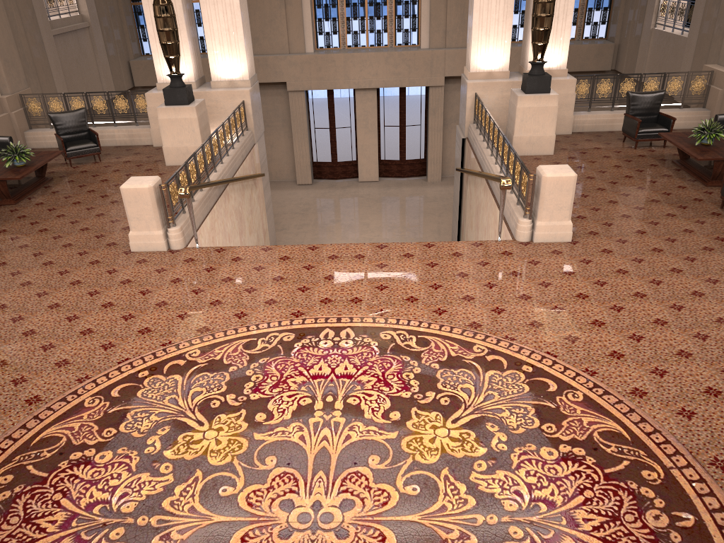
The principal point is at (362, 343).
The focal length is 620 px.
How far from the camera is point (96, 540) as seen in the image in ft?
12.6

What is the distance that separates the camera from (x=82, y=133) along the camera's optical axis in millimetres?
11180

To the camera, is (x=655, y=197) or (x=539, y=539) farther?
(x=655, y=197)

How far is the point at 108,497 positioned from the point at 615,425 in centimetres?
359

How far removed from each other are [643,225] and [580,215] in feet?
2.54

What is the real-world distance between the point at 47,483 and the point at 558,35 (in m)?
10.8

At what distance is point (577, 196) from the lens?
28.7 feet

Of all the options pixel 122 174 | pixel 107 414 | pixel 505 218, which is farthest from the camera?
pixel 122 174

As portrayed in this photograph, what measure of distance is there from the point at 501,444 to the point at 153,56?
33.8ft

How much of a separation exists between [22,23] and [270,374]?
11411 millimetres

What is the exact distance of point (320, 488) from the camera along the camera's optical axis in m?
4.13

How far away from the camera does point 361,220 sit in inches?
647

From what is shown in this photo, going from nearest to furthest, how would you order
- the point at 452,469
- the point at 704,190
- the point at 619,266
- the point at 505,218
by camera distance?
the point at 452,469, the point at 619,266, the point at 505,218, the point at 704,190

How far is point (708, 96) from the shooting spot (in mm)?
11547

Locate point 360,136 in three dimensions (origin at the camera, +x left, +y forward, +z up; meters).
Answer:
(0.05, 18.44, 6.10)

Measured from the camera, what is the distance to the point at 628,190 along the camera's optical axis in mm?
8856

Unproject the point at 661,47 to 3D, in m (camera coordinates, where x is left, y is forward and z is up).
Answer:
(-7.05, 14.66, 6.95)

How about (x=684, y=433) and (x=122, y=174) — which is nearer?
(x=684, y=433)

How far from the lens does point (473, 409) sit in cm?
479

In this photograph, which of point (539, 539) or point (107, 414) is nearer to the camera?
point (539, 539)

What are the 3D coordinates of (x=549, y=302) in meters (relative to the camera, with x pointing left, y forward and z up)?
(-1.85, 6.16, 0.40)

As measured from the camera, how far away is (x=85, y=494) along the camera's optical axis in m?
4.16

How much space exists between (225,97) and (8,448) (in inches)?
341
